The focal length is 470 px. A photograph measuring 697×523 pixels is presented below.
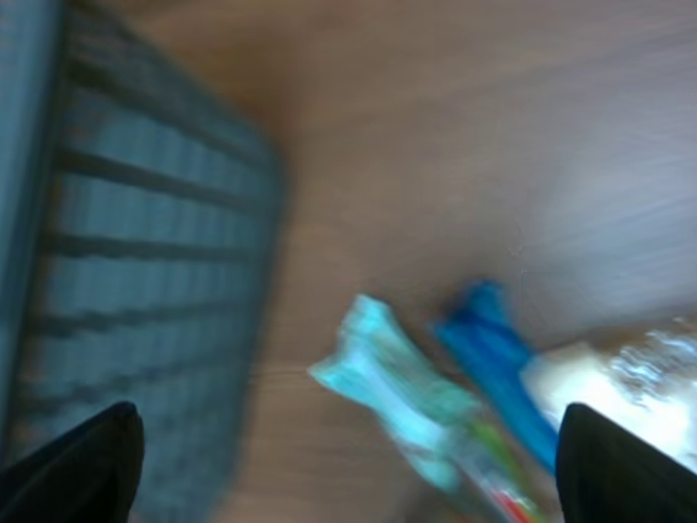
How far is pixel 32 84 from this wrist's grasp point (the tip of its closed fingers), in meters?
0.167

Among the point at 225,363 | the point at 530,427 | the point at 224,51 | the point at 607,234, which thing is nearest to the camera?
the point at 530,427

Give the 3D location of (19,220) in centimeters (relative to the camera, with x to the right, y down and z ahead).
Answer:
(-12.3, -1.5, 17.3)

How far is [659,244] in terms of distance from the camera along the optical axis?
1.054 feet

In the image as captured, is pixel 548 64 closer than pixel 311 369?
Yes

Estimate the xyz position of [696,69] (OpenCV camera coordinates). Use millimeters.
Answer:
(234, -129, 317)

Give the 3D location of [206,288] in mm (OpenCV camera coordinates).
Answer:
(-96, 18, 320)

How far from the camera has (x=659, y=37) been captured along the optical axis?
1.066 feet

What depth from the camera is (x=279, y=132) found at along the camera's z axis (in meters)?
0.433

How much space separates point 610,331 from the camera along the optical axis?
13.01 inches

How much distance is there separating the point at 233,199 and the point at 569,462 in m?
0.288

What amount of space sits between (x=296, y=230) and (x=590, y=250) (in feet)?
0.773

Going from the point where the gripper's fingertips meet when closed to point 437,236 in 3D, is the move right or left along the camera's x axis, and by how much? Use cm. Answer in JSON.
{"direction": "right", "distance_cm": 7.3}

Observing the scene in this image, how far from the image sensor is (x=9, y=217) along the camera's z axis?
6.64 inches

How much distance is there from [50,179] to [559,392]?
325mm

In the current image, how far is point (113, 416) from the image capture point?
0.085 metres

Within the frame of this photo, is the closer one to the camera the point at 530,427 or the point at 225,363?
the point at 530,427

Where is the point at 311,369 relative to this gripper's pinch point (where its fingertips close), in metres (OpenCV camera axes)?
(-0.031, 0.061, 0.318)

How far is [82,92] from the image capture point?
0.195m

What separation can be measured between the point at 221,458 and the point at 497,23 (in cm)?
41.7

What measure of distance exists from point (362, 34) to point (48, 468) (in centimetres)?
41.1

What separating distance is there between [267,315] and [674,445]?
12.70 inches

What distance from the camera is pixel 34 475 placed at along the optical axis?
0.210ft

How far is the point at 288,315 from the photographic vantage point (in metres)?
0.423

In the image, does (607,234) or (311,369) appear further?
(311,369)

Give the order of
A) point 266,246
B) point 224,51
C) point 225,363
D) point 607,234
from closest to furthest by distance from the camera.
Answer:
point 607,234 < point 225,363 < point 266,246 < point 224,51

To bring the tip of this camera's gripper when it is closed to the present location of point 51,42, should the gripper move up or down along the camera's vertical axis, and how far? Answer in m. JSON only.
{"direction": "up", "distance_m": 0.116}
